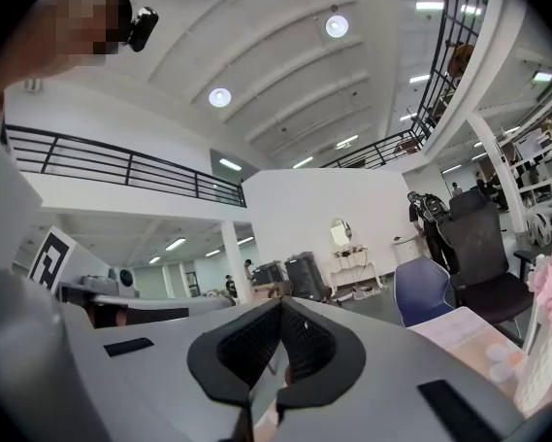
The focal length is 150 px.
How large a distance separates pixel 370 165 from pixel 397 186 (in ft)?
6.11

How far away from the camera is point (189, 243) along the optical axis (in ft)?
14.14

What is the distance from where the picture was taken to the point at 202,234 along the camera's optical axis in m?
3.92

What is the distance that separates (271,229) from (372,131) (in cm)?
661.2

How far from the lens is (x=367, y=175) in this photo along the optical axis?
2657mm

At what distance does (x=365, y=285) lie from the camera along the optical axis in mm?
2362

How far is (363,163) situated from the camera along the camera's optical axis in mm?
3971

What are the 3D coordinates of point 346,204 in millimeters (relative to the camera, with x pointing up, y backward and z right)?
(342, -2787, 1433)

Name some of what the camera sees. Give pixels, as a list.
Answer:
- vase (543, 365)

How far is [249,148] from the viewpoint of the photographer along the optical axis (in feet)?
17.26

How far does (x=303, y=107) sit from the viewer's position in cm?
421.6

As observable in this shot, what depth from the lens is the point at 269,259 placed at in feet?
11.15

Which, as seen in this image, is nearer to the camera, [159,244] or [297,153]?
[159,244]

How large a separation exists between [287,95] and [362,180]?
11.832 feet

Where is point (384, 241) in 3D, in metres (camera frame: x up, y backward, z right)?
(-0.373, -2.363, 2.048)

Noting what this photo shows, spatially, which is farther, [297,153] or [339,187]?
[297,153]

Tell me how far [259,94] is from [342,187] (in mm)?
3730

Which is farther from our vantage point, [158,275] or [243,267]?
[158,275]
